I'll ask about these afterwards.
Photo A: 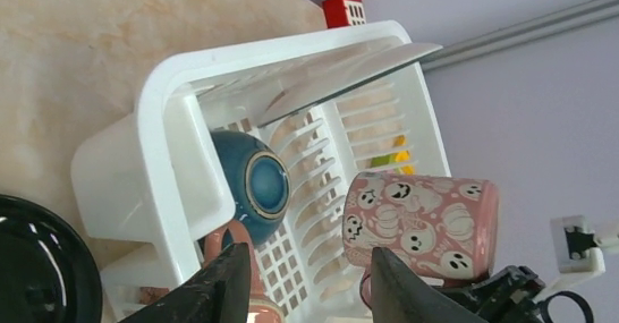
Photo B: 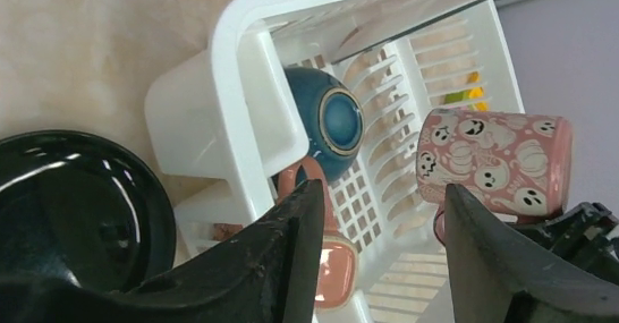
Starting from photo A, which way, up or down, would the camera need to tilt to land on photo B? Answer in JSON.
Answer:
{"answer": "down"}
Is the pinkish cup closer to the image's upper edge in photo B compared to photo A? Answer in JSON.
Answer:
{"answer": "yes"}
